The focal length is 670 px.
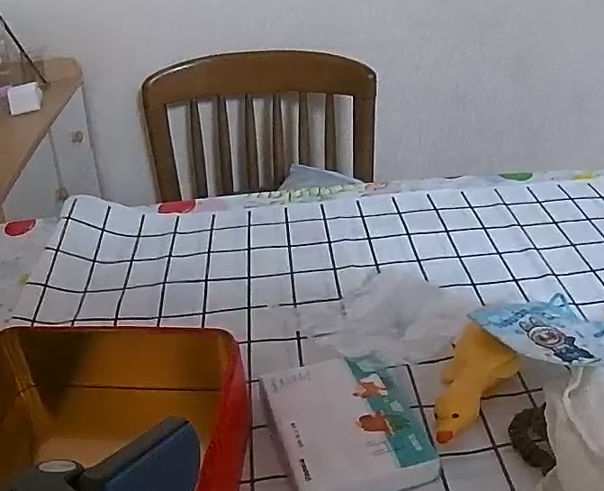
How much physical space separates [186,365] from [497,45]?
1.139m

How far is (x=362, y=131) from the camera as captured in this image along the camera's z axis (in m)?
1.225

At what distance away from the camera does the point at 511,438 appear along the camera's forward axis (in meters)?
0.390

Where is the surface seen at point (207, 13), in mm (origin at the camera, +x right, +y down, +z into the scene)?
(-194, -448, 1256)

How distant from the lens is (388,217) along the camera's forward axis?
67.9 cm

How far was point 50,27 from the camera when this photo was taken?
122.2 cm

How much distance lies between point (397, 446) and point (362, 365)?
80mm

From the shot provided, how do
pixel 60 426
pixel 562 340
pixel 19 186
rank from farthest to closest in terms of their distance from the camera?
pixel 19 186, pixel 60 426, pixel 562 340

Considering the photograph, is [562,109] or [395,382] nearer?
[395,382]

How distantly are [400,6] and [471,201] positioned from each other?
2.419ft

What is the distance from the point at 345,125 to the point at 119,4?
506 millimetres

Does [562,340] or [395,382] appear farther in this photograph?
[395,382]

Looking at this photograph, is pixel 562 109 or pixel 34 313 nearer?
pixel 34 313

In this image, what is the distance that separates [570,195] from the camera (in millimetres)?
698

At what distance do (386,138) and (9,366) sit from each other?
109.1 cm

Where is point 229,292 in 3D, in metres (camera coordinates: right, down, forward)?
(-0.063, 0.040, 0.582)

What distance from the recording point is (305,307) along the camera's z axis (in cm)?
55.1

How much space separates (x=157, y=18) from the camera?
1246 mm

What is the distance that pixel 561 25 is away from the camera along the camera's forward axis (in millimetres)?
1339

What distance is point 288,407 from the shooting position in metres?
0.418

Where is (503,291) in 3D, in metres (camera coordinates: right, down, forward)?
(0.169, 0.039, 0.549)

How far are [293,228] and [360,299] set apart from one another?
0.488 ft

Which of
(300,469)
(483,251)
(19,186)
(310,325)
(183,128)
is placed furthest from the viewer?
(183,128)
